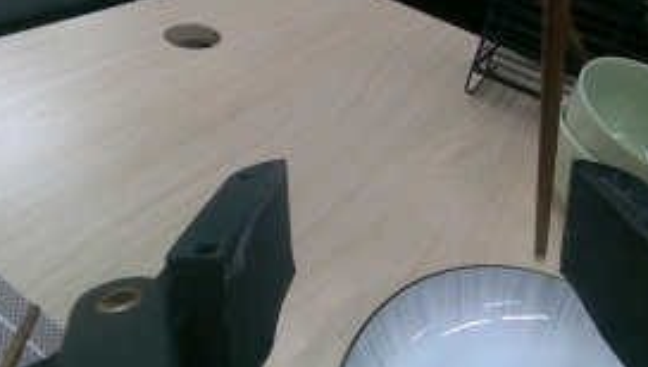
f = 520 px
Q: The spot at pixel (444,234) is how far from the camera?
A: 32.9 centimeters, roughly.
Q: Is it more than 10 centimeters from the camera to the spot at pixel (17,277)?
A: Yes
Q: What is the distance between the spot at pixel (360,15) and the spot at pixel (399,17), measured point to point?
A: It comes to 4.5 centimeters.
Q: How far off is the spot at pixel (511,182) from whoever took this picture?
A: Around 38.0 centimeters.
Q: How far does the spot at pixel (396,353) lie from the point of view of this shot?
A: Around 23.5 centimeters.
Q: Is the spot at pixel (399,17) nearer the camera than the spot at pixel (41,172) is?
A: No
